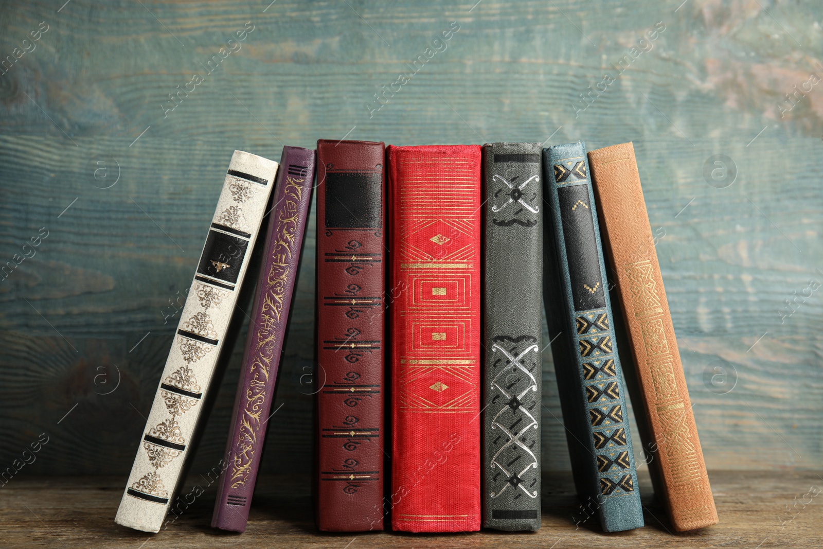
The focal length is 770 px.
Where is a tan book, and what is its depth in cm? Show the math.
Location: (651, 340)
Edge pixels: (608, 149), (694, 528)
Size in the image = √((694 - 608)² + (528 - 149)²) = 389 px
Actual size ≈ 21.0 cm
Depth = focal length · actual size / size in the image = 770 · 21.0 / 389 = 41.6 cm
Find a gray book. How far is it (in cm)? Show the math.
Location: (512, 337)
Edge pixels: (512, 528), (515, 145)
Size in the image = √((515 - 512)² + (528 - 145)²) = 383 px
Actual size ≈ 20.4 cm
Depth = focal length · actual size / size in the image = 770 · 20.4 / 383 = 41.0 cm
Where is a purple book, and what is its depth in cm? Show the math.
Location: (264, 337)
Edge pixels: (228, 528), (300, 149)
Size in the image = √((300 - 228)² + (528 - 149)²) = 386 px
Actual size ≈ 20.4 cm
Depth = focal length · actual size / size in the image = 770 · 20.4 / 386 = 40.7 cm
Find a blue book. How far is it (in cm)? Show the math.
Location: (586, 346)
Edge pixels: (559, 145), (612, 530)
Size in the image = √((612 - 559)² + (530 - 145)²) = 389 px
Actual size ≈ 21.0 cm
Depth = focal length · actual size / size in the image = 770 · 21.0 / 389 = 41.6 cm
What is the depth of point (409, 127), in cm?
54.1
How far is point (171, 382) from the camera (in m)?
0.405
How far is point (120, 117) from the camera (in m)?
0.533
